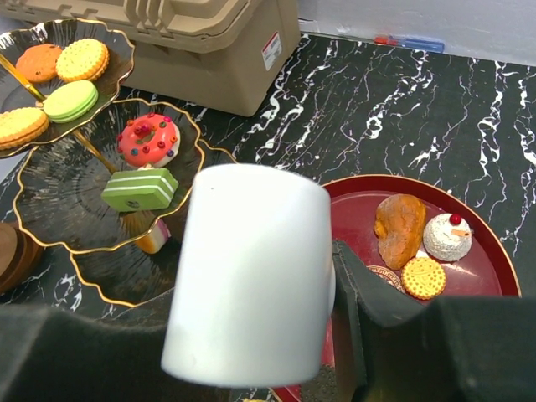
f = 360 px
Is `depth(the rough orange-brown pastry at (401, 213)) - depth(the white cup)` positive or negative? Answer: Positive
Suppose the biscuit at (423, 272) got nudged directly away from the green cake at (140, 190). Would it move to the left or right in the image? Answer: Right
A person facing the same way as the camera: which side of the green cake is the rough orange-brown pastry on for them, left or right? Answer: Right
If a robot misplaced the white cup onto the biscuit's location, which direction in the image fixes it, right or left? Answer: Left
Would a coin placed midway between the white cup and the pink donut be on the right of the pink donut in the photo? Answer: Yes
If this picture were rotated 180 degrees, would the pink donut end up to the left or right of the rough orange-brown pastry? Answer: Right
